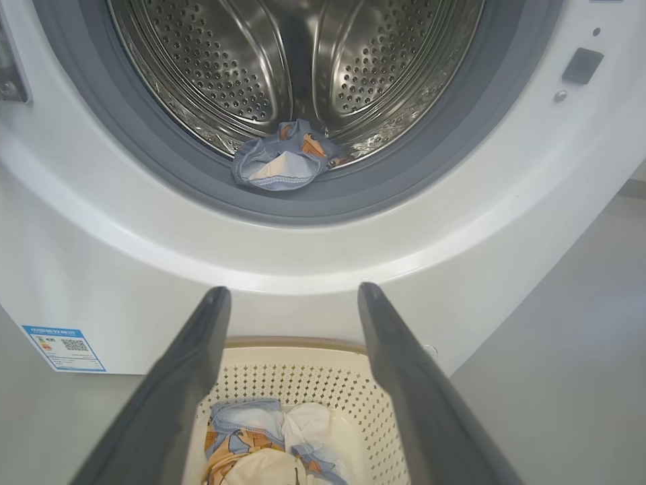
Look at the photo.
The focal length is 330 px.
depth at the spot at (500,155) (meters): 0.286
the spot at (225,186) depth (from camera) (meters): 0.288
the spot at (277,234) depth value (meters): 0.324
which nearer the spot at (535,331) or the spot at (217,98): spot at (217,98)
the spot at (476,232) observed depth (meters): 0.325
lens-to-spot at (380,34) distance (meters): 0.529
